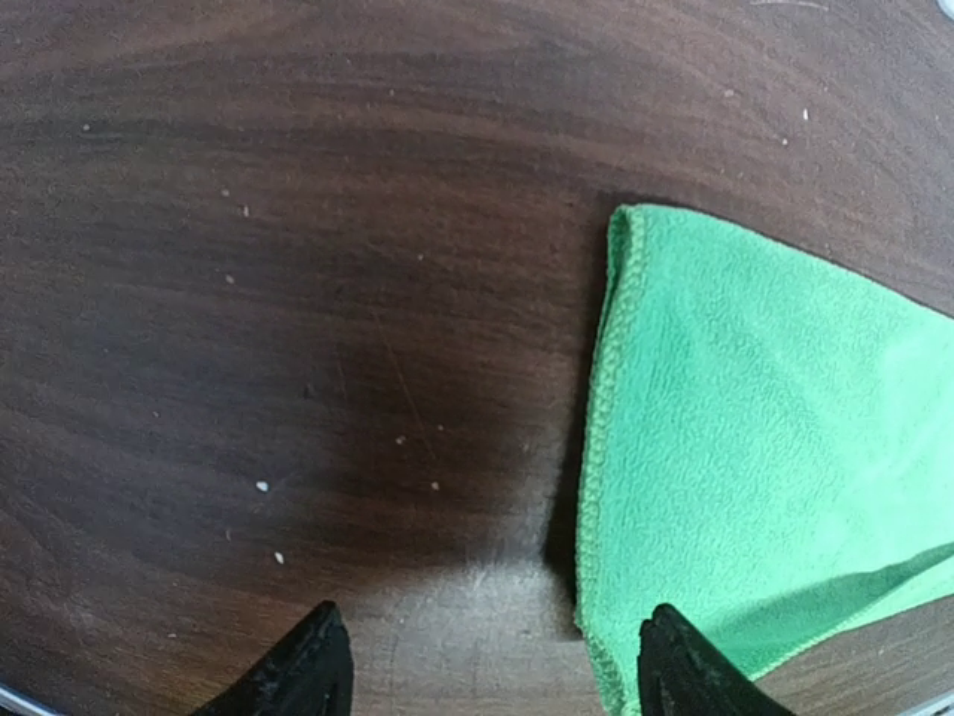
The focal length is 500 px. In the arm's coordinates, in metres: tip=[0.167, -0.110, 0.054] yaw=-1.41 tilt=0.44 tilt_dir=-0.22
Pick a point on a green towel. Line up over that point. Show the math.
Green towel: pixel (766, 492)
Going straight down, the gripper lands at: (465, 550)
Gap right in the image: about 0.103 m
Gap up in the image: about 0.011 m
Image right, in the arm's axes = (cos(yaw), sin(yaw)) = (cos(-1.41), sin(-1.41)) = (0.160, -0.987)
Image up, in the arm's axes = (-sin(yaw), cos(yaw)) = (0.987, 0.160)
Move = gap right * image right + gap up * image up = 0.103 * (0.160, -0.987) + 0.011 * (0.987, 0.160) = (0.027, -0.100) m
New position = tip + move = (0.167, -0.110) + (0.027, -0.100) = (0.194, -0.210) m
Distance to move = sqrt(0.027^2 + (-0.100)^2) = 0.104 m
Lined up before the move (within 0.02 m)? 0.104 >= 0.02, so no
